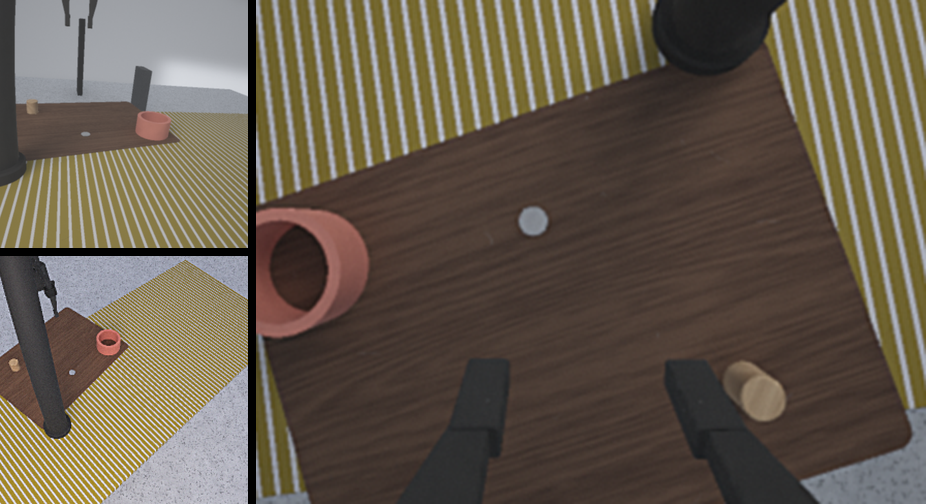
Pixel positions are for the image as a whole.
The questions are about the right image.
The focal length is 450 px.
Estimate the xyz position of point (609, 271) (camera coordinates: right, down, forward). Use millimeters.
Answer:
(13, 15, 376)

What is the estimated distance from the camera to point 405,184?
36.0 cm

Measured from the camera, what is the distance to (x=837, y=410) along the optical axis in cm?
39.4

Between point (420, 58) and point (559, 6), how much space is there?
0.124m

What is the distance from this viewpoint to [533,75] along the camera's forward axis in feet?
1.192

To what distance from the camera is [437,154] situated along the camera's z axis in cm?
36.0

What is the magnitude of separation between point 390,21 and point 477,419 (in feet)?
1.229

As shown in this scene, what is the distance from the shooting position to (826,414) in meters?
0.394

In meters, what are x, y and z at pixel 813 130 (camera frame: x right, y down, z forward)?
(0.178, -0.100, 0.382)

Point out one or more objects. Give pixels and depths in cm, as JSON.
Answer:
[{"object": "coin", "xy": [531, 221], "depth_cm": 36.7}, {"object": "cylinder", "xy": [754, 391], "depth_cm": 34.9}]

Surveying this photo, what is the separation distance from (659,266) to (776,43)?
20.7cm

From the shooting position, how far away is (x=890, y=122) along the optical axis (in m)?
0.385

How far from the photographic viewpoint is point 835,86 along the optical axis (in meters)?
0.381

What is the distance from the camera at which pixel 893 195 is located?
0.389 meters

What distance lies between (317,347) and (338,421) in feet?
0.207
